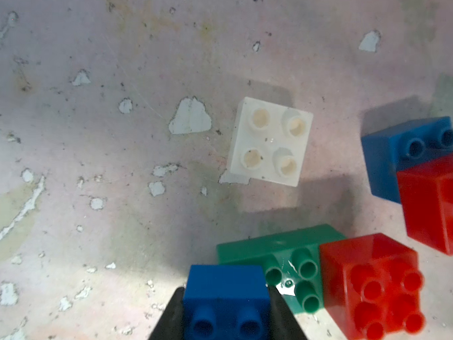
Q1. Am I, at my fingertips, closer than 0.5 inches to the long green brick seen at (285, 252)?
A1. no

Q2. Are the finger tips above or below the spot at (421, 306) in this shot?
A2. above

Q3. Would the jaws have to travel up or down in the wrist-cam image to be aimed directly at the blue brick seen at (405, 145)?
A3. up

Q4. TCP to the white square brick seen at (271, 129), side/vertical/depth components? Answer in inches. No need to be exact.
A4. 1 right; 2 up; 1 forward

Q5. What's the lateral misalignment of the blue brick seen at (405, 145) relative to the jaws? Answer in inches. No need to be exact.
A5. 3 right

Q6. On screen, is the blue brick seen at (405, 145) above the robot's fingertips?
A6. yes

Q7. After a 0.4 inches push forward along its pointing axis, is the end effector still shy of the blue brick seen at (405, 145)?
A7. yes

